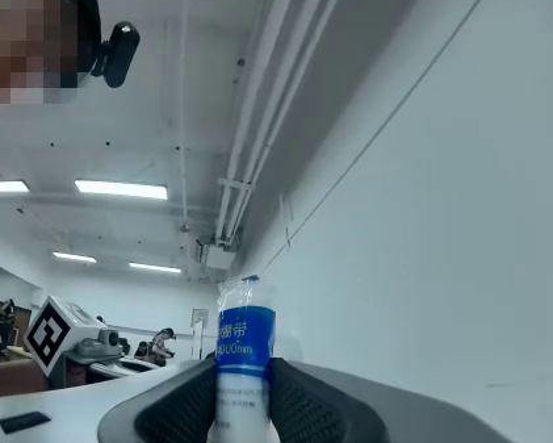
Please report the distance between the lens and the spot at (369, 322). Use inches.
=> Roughly 30.7in
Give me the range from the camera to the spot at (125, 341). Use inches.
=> Roughly 139.6in
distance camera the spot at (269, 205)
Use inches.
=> Roughly 102.3in
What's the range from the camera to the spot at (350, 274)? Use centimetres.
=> Roughly 99.2cm
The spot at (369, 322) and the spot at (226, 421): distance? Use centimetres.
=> Roughly 89.9cm
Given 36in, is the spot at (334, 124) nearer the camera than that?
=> No
